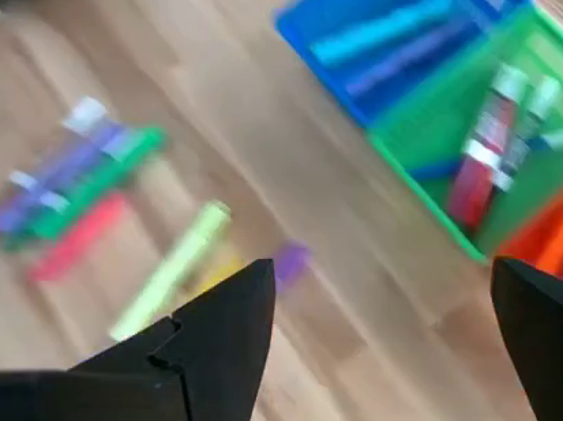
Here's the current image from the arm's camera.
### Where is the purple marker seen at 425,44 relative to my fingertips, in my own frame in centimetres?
5.2 cm to the right / 4.9 cm up / 28.4 cm forward

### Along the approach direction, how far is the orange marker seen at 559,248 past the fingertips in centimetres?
18.4 cm

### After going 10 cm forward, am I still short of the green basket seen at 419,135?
yes

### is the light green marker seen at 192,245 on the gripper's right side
no

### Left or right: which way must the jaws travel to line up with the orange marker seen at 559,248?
right

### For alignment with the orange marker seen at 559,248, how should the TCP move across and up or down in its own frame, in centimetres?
13.8 cm to the right / 8.5 cm down

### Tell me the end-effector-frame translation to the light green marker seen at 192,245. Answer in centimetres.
12.6 cm to the left / 9.1 cm down / 20.1 cm forward

